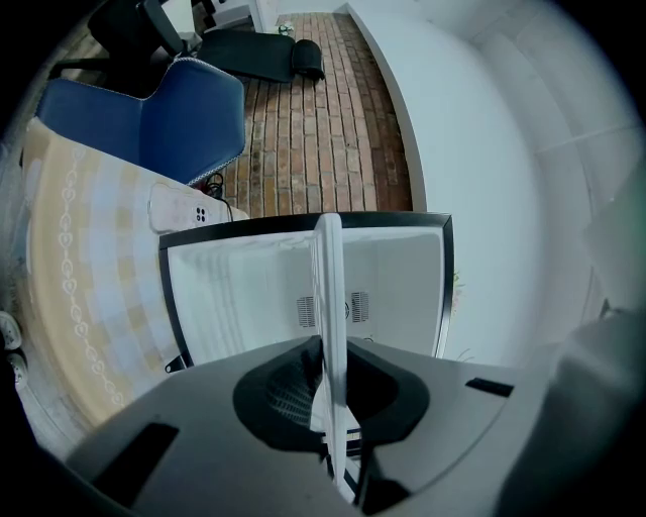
[INFO] pixel (353,320) observed depth: 43 cm
[INFO] the shelf at (330,304) observed depth: 8 cm
[INFO] pixel (399,202) observed depth: 63 cm
[INFO] pixel (354,141) observed depth: 60 cm
[INFO] pixel (296,149) observed depth: 59 cm
[INFO] pixel (317,207) observed depth: 62 cm
[INFO] range pixel (317,207) to pixel (353,320): 46 cm
[INFO] point-to-point distance the shelf at (330,304)–pixel (296,149): 73 cm
